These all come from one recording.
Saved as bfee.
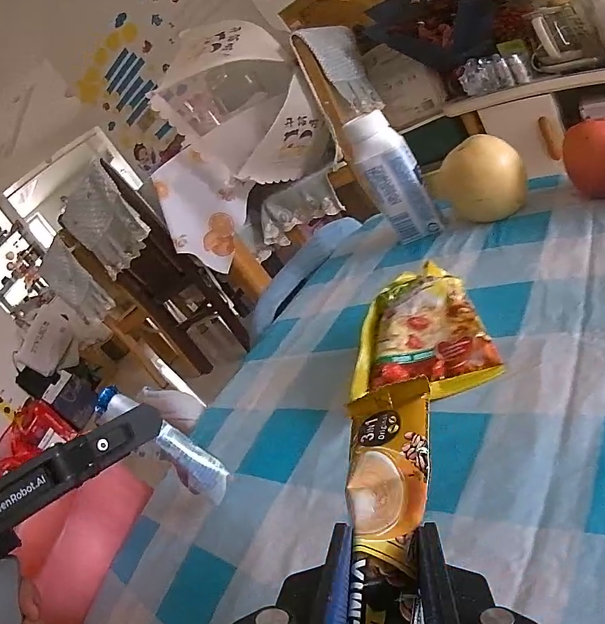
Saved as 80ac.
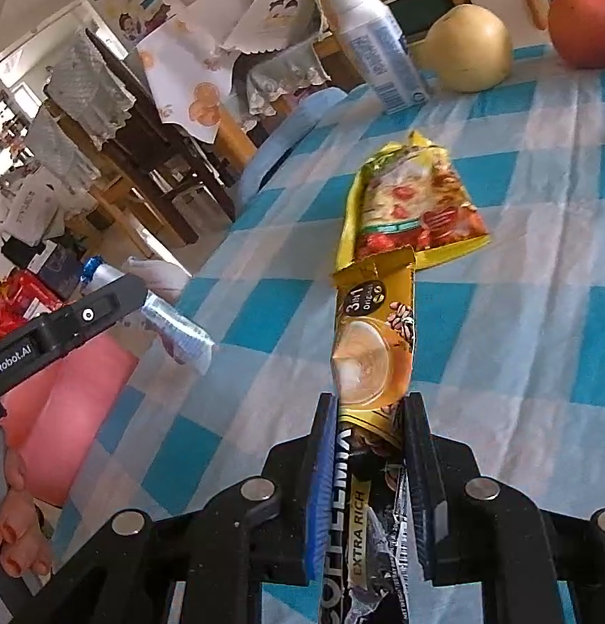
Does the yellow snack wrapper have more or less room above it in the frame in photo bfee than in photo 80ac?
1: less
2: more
2
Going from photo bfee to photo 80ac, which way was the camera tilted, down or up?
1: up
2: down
2
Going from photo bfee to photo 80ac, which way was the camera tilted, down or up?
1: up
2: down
2
